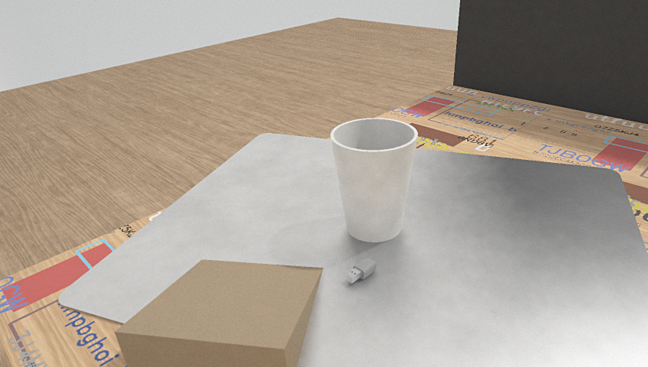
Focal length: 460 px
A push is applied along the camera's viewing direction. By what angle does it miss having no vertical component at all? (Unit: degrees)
29 degrees
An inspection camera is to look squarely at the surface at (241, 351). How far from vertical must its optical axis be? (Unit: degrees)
90 degrees
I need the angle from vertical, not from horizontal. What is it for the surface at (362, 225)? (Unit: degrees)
7 degrees
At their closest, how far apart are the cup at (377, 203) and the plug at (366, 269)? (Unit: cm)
3.6 centimeters
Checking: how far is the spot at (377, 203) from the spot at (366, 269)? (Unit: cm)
6.3 centimeters
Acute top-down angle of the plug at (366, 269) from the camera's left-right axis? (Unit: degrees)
44 degrees
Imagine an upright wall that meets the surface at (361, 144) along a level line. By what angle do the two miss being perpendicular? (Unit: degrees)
83 degrees
